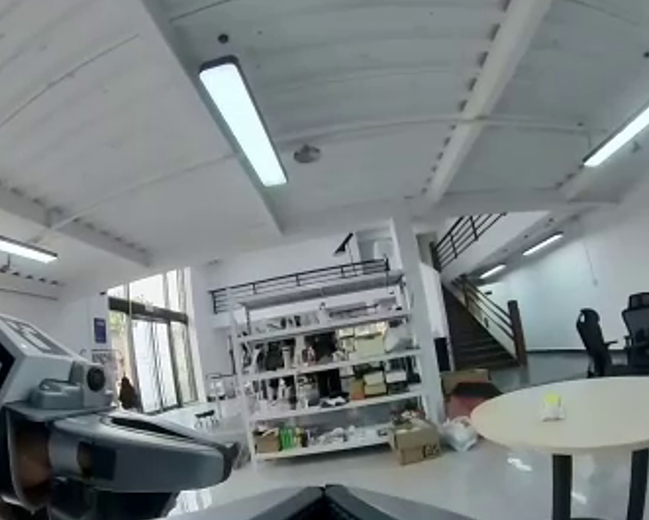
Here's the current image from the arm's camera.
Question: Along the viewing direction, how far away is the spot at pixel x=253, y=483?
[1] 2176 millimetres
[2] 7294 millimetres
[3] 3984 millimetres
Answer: 1

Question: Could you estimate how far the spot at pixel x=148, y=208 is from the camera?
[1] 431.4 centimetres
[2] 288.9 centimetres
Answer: 2

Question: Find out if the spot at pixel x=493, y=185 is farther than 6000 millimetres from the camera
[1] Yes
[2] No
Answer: 2

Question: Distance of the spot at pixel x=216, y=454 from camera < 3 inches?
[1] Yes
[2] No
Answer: 2

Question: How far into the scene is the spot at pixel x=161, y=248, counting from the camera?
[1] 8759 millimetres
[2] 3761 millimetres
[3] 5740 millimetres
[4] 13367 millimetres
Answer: 2

